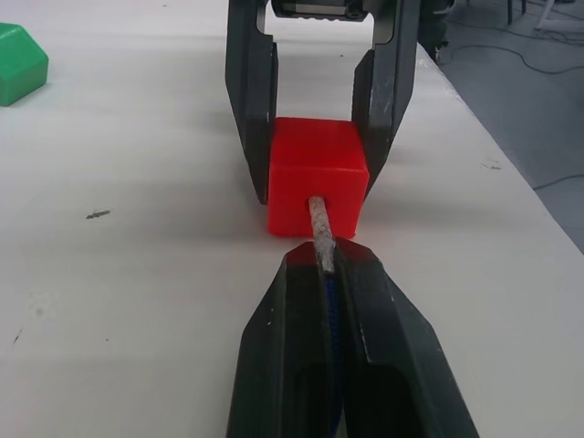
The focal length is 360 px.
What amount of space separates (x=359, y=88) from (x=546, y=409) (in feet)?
0.336

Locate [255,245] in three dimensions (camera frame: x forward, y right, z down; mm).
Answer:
(118, -12, 9)

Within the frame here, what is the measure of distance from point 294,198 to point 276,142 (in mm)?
18

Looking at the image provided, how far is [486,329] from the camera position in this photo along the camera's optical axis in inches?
3.90

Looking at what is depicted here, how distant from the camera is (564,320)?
0.102m

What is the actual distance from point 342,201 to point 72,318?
0.268 ft

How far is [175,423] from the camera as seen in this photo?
79 mm

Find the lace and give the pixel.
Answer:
[320, 224]

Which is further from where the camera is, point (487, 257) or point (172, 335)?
point (487, 257)

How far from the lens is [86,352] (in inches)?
3.56

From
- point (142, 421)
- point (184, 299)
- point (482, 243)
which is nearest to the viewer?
point (142, 421)

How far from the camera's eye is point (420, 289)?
0.353 feet

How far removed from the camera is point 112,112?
0.176 meters

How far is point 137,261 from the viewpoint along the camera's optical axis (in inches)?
4.39

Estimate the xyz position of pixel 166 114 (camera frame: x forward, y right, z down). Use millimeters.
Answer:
(176, -61, -50)

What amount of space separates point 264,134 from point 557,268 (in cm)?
10.4

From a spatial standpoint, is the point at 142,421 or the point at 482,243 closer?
the point at 142,421

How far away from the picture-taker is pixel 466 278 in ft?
0.365
